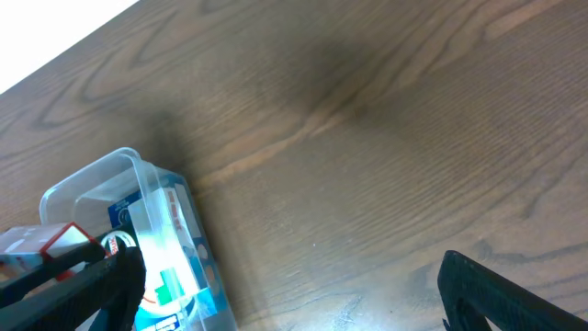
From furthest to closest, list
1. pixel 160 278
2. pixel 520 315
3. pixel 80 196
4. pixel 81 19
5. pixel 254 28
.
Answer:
pixel 81 19 > pixel 254 28 > pixel 80 196 > pixel 160 278 > pixel 520 315

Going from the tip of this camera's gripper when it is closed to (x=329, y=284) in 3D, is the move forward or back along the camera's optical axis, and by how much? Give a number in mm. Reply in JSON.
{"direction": "forward", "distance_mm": 228}

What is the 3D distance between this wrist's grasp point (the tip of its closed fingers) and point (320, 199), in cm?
25.0

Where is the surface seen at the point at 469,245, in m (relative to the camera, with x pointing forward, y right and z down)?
(0.296, 0.178, 0.082)

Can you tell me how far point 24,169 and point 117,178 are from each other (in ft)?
0.908

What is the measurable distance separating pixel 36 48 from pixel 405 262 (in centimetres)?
63.1

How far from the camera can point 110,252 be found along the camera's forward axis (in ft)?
1.099

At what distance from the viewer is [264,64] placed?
0.396 meters

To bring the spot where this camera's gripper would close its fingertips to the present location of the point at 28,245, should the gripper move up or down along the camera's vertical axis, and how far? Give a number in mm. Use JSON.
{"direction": "down", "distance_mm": 30}

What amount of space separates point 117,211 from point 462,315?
1.265 feet

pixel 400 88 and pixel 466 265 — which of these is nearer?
pixel 466 265

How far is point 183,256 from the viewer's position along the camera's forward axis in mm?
310

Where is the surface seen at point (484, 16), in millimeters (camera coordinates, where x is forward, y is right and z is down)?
(334, 219, -167)

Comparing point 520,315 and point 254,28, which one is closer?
point 520,315

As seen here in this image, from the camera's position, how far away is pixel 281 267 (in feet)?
1.115

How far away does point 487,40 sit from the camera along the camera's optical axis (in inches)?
12.91

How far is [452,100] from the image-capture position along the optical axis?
0.325 metres

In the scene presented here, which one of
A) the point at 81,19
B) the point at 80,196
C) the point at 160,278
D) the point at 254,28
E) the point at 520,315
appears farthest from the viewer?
the point at 81,19

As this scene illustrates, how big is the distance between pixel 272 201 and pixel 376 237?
0.124 metres

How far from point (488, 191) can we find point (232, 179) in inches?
11.17

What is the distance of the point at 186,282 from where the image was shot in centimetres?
30.3

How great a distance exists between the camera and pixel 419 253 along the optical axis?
1.004ft

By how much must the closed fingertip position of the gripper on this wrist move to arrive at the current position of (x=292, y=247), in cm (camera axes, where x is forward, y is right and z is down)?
(24.6, 0.2, 6.1)

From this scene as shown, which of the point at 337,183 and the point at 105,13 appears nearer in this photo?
the point at 337,183

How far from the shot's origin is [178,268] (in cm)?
30.6

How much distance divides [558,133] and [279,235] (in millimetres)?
306

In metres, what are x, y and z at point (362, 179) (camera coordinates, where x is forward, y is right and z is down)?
(0.335, 0.080, 0.018)
